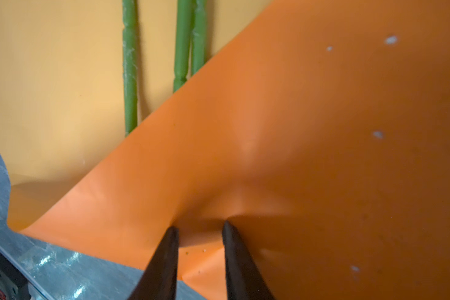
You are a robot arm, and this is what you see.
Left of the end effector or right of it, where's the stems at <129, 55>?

Left

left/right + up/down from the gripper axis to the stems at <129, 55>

Left: 0.029 m, then up: 0.071 m

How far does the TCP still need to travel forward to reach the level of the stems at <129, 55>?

Approx. 0.030 m

